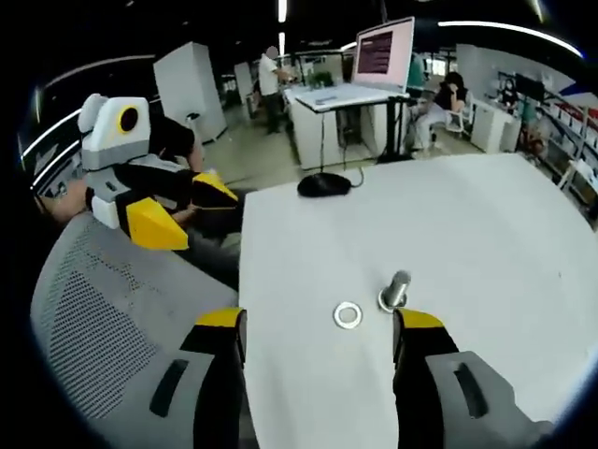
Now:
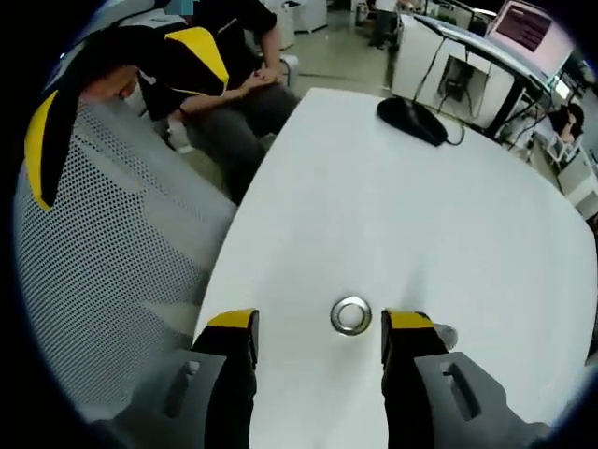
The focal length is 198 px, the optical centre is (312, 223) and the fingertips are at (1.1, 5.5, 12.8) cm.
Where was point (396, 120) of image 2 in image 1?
[313, 192]
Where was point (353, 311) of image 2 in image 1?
[348, 311]
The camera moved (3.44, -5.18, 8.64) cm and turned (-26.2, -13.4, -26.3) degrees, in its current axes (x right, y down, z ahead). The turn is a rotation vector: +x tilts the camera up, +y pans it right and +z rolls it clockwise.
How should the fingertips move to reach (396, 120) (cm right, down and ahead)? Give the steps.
Match in image 1: (313, 192)
Lens distortion: too large to triangulate
Estimated depth ≈ 23.6 cm
Right of the camera ≈ 12.0 cm
Down from the camera ≈ -14.8 cm
Offset = (right, down, depth) - fingertips = (12.0, -14.8, 23.6) - (1.1, 5.5, 12.8) = (10.9, -20.3, 10.8) cm
Would the fingertips close on that exact spot? no
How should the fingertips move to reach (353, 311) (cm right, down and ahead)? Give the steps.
Match in image 1: (348, 311)
Lens distortion: small
Corrected for the turn = (348, 311) rotated by (26.2, 13.4, 26.3) degrees = (370, 236)
Shift in y = 236 - 311 = -75 px
Pixels from centre = 236 - 223 = 13 px
Depth = (focal length × move down - pixels from centre × move ahead) / shift = (198 × (-5.18) - 13 × 8.64) / (-75) = (-1025.64 - 112.32) / (-75) = -1137.96 / (-75) = 15.2 cm
Right of the camera ≈ 3.5 cm
Down from the camera ≈ 7.3 cm
Offset = (right, down, depth) - fingertips = (3.5, 7.3, 15.2) - (1.1, 5.5, 12.8) = (2.4, 1.8, 2.4) cm
Would the fingertips close on that exact spot? no
